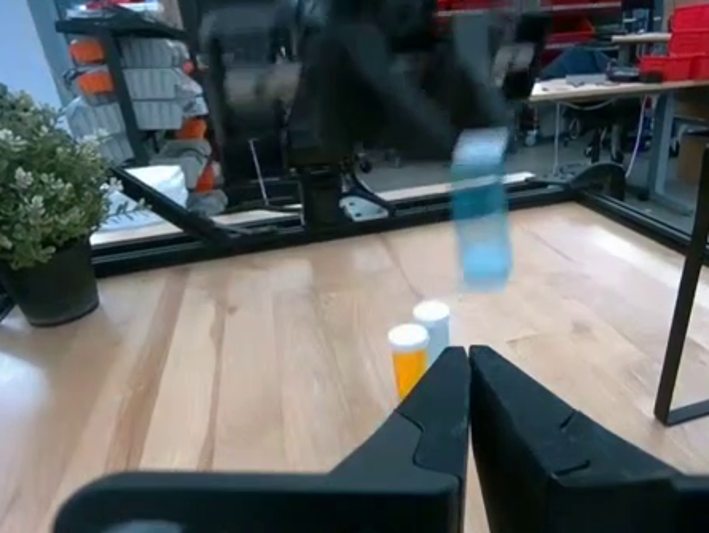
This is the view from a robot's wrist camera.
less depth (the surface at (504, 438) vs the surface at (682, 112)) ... the surface at (504, 438)
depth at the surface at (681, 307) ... 11.0 in
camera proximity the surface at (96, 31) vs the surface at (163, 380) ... the surface at (163, 380)
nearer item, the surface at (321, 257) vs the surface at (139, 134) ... the surface at (321, 257)
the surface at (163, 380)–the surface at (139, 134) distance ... 92.3 in
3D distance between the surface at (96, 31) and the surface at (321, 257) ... 86.3 in
